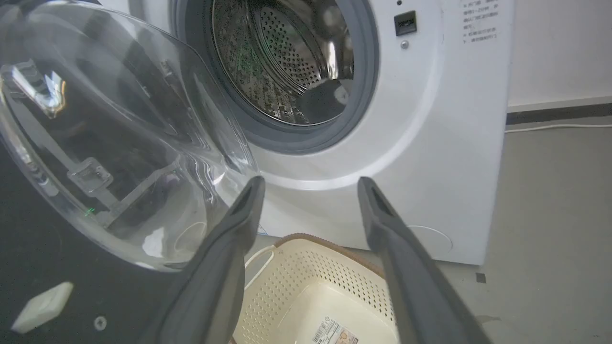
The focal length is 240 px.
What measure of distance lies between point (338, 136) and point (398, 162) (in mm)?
103

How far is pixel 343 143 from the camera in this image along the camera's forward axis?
15.77 inches

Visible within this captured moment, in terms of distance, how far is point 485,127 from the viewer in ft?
0.90

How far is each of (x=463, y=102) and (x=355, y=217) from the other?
298mm

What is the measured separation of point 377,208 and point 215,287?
64 millimetres

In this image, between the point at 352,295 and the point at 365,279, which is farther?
the point at 352,295

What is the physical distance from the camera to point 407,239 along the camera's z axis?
0.257 feet

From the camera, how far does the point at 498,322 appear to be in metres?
0.40

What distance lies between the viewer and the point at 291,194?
20.66 inches

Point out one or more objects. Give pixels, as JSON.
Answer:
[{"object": "bulging clear glass bowl", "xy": [119, 158]}]

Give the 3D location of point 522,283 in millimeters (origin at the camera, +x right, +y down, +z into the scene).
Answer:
(420, 218, 425)

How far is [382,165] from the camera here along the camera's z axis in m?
0.38

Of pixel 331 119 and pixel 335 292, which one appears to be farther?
pixel 335 292

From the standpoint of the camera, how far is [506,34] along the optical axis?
0.21m

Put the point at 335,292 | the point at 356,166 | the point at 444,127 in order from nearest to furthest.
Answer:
the point at 444,127 < the point at 356,166 < the point at 335,292

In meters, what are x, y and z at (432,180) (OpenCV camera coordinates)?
(0.197, 0.015, 0.357)

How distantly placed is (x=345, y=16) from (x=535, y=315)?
1.885 ft

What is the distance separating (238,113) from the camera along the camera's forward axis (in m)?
0.49
